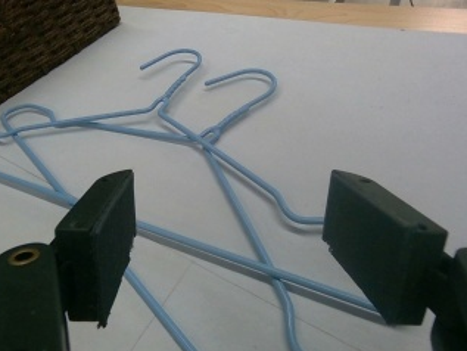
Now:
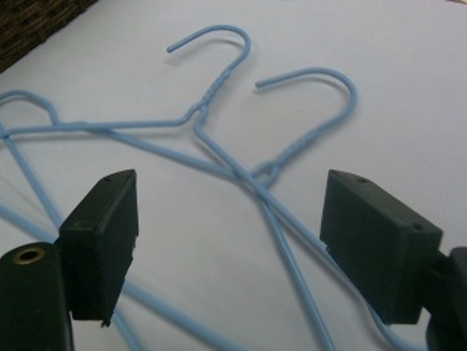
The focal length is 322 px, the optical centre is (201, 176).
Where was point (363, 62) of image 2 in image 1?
[283, 64]
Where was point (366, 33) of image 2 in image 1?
[285, 46]
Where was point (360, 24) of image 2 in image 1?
[282, 41]
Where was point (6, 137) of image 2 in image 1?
[14, 135]
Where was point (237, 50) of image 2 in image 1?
[192, 64]
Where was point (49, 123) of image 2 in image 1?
[48, 121]
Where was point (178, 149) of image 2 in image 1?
[147, 129]
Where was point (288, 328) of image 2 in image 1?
[224, 225]
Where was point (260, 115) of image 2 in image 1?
[208, 102]
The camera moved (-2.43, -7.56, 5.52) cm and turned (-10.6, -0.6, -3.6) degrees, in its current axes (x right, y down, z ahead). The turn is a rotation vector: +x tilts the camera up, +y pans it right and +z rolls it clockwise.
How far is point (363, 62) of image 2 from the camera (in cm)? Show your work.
Match in image 1: (283, 64)
Lens distortion: small
Without the rotation = (283, 64) rotated by (10.6, 0.6, 3.6) degrees = (303, -2)
Parallax in y = -2 - 62 = -64 px
Pixels from centre = -2 - 176 = -178 px
Depth = (focal length * move down - pixels from centre * move ahead) / parallax = (322 * (-7.56) - (-178) * 5.52) / (-64) = (-2434.32 - (-982.56)) / (-64) = -1451.76 / (-64) = 22.7 cm
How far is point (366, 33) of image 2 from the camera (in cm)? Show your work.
Match in image 1: (285, 46)
Lens distortion: small
Without the rotation = (285, 46) rotated by (10.6, 0.6, 3.6) degrees = (308, -24)
Parallax in x = 308 - 366 = -58 px
Pixels from centre = 308 - 201 = 107 px
Depth = (focal length * move right - pixels from centre * move ahead) / parallax = (322 * (-2.43) - 107 * 5.52) / (-58) = (-782.46 - 590.64) / (-58) = -1373.1 / (-58) = 23.7 cm
